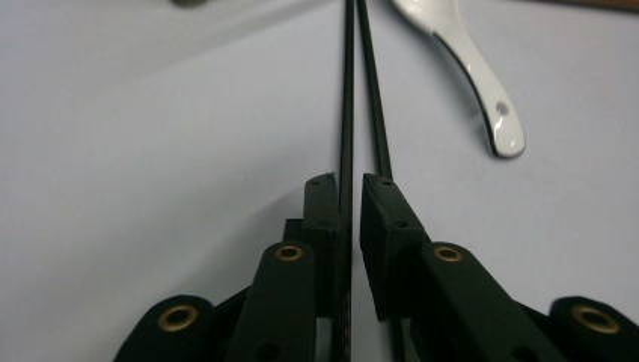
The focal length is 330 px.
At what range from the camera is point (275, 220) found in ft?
0.39

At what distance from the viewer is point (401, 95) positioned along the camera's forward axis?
0.502ft

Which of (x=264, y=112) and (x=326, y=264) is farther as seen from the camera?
(x=264, y=112)

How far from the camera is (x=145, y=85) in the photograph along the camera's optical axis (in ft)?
0.46

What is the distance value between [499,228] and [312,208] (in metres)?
0.09

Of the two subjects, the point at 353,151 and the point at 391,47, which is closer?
the point at 353,151

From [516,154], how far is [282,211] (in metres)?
0.10

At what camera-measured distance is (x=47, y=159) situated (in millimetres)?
120

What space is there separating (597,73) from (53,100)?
0.863 ft

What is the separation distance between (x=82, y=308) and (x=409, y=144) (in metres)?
0.13

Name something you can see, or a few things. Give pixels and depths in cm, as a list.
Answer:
- white ceramic spoon [484,83]: 14.4 cm

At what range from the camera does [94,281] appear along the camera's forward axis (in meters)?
0.10

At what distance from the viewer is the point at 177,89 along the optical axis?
0.14 m

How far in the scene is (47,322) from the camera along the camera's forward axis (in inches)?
3.81

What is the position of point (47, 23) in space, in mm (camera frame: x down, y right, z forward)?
(-73, -125, 150)

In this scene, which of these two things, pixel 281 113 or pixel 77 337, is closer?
pixel 77 337

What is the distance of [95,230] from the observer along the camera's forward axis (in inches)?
4.35

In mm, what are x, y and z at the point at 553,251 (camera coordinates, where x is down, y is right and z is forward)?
(27, 91, 126)
